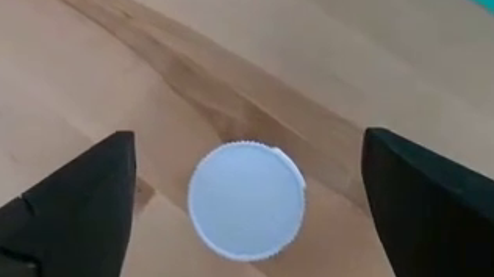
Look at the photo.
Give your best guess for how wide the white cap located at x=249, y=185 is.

0.026 m.

